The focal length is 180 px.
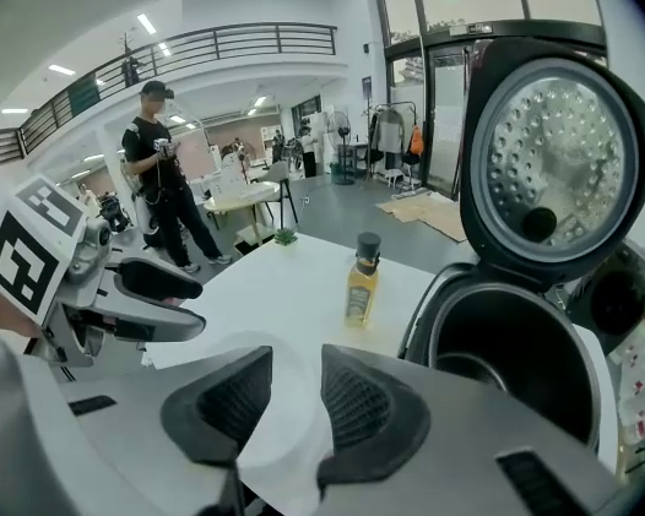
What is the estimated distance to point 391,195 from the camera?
9.404 feet

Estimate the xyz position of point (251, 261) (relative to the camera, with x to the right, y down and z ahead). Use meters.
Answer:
(-0.219, 0.012, 0.548)

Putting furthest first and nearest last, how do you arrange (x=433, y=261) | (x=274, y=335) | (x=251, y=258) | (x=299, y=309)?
(x=433, y=261)
(x=251, y=258)
(x=299, y=309)
(x=274, y=335)

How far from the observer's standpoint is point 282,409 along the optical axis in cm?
24.2

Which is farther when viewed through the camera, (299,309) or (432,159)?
(432,159)

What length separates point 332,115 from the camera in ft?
11.71

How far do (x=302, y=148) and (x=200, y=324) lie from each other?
208.93 inches

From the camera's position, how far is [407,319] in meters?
0.38

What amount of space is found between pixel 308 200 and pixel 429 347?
2.99 m

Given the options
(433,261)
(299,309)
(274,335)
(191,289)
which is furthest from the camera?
(433,261)

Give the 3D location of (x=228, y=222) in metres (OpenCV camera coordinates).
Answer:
(-1.370, -0.524, 2.471)

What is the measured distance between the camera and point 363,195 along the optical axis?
294.7 centimetres

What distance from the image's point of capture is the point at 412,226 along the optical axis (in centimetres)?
212.6

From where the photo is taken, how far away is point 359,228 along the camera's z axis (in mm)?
2142

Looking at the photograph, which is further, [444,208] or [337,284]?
[444,208]

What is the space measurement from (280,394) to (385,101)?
430.4cm

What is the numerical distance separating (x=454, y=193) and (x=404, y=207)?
3.323 feet

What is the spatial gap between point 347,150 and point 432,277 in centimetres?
392.9

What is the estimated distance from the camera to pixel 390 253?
1.78m

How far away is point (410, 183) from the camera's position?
2.92m

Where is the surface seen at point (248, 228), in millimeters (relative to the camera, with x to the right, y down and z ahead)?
(-681, -273, 1603)

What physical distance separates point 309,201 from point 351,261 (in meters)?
2.54
